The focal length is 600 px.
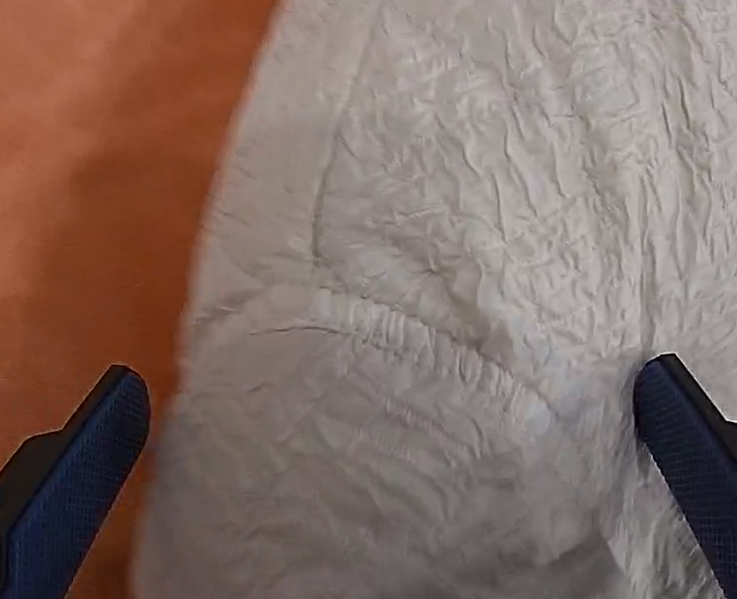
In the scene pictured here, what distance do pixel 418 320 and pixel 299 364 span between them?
2.4cm

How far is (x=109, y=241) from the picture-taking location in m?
0.162

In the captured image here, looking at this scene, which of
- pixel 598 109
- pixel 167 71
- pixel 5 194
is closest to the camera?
pixel 598 109

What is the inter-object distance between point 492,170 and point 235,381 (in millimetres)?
67

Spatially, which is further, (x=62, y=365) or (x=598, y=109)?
(x=62, y=365)

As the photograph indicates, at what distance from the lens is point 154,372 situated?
164 mm

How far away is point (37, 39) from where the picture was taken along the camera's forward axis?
0.154 m

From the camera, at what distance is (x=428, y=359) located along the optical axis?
0.109 meters

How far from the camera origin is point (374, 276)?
0.115 metres

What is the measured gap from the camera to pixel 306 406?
0.363ft

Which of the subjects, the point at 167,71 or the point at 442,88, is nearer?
the point at 442,88

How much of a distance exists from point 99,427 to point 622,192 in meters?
0.114

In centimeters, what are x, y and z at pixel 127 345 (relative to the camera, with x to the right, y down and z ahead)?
(-6.8, 1.5, 16.0)

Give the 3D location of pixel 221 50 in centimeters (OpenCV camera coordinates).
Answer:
(-5.4, -8.7, 19.4)

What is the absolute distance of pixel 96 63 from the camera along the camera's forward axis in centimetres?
16.5

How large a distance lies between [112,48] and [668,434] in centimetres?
19.0

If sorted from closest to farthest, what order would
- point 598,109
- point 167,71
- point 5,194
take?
point 598,109
point 5,194
point 167,71

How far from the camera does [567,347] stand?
0.363ft

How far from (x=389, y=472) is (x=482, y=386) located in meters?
0.023

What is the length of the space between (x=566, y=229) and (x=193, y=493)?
0.093 m

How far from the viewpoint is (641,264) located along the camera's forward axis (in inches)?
4.65

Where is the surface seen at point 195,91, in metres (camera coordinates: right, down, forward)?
(-0.059, -0.069, 0.186)

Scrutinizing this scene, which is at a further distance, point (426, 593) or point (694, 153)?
point (694, 153)
